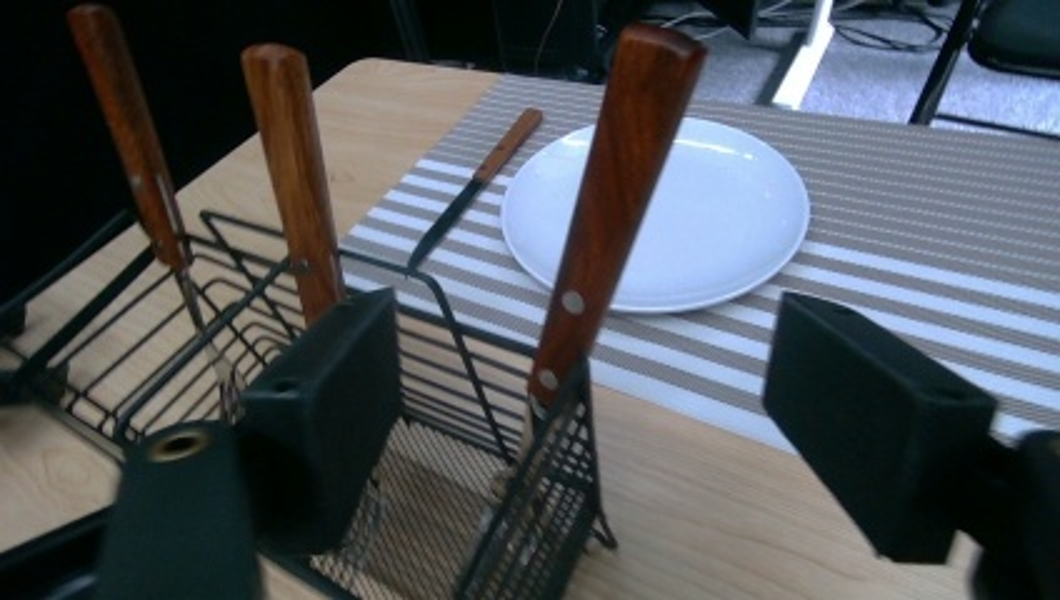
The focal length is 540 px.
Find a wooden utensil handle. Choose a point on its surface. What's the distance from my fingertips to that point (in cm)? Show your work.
Where the fingertips would meet: at (571, 341), depth: about 11.2 cm
Wooden utensil handle: at (118, 96), depth: about 19.1 cm
Forward = object depth - fingertip depth = 19.1 - 11.2 = 7.9 cm
Right of the fingertips: about -15.4 cm
Down from the fingertips: about -8.1 cm
Distance = sqrt(forward^2 + right^2 + down^2) = sqrt(7.9^2 + (-15.4)^2 + (-8.1)^2) = 19.1 cm
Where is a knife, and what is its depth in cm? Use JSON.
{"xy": [528, 121], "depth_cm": 46.7}
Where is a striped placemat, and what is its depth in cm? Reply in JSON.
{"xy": [928, 251], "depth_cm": 32.7}
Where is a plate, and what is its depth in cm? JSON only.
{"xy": [726, 218], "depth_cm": 36.6}
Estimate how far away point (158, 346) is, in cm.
37.6
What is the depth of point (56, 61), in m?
0.68
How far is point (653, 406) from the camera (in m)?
0.29
